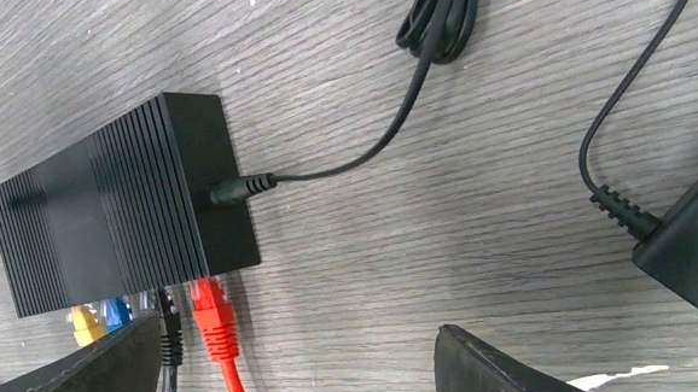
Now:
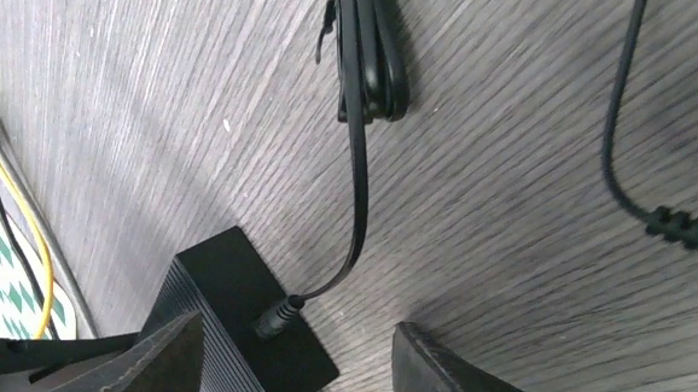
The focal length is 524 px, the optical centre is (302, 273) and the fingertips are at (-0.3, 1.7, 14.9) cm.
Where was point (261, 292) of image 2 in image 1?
[223, 163]
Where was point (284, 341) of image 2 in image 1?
[235, 213]
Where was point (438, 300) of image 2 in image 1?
[391, 217]
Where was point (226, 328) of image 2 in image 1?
[186, 180]
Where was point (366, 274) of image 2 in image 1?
[332, 178]
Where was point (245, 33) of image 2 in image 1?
out of view
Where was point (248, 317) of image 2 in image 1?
[206, 180]
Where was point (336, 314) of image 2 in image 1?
[282, 205]
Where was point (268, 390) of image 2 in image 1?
[205, 251]
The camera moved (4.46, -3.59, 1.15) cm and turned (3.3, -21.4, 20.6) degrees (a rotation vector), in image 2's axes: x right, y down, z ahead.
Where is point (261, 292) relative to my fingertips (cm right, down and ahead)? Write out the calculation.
Same point in image 1: (223, 163)
Lens distortion: small
Without the rotation = (223, 163) rotated by (-3.3, 21.4, -20.6) degrees = (388, 193)
Disparity in x = 388 - 261 = 127 px
Pixels from centre = 388 - 302 = 86 px
Depth = (focal length * move right - pixels from centre * move ahead) / disparity = (524 * 4.46 - 86 * 1.15) / 127 = (2337.04 - 98.9) / 127 = 2238.14 / 127 = 17.6 cm
Right of the camera = (x - centre x) * depth / focal length = (261 - 302) * 17.6 / 524 = -1.4 cm
Down from the camera = (y - centre y) * depth / focal length = (292 - 273) * 17.6 / 524 = 0.6 cm
From the fingertips = (right, down, depth) - fingertips = (-1.4, 0.6, 17.6) - (-0.3, 1.7, 14.9) = (-1.1, -1.1, 2.7) cm
If I closed now, would that point be between the fingertips? no
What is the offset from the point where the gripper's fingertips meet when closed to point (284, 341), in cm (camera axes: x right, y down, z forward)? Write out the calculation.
Same point in image 1: (235, 213)
Lens distortion: small
Without the rotation = (235, 213) rotated by (-3.3, 21.4, -20.6) degrees = (417, 235)
Disparity in x = 417 - 284 = 133 px
Pixels from centre = 417 - 302 = 115 px
Depth = (focal length * move right - pixels from centre * move ahead) / disparity = (524 * 4.46 - 115 * 1.15) / 133 = (2337.04 - 132.25) / 133 = 2204.79 / 133 = 16.6 cm
Right of the camera = (x - centre x) * depth / focal length = (284 - 302) * 16.6 / 524 = -0.6 cm
Down from the camera = (y - centre y) * depth / focal length = (341 - 273) * 16.6 / 524 = 2.2 cm
From the fingertips = (right, down, depth) - fingertips = (-0.6, 2.2, 16.6) - (-0.3, 1.7, 14.9) = (-0.3, 0.5, 1.7) cm
If I closed now, would that point be between the fingertips? maybe
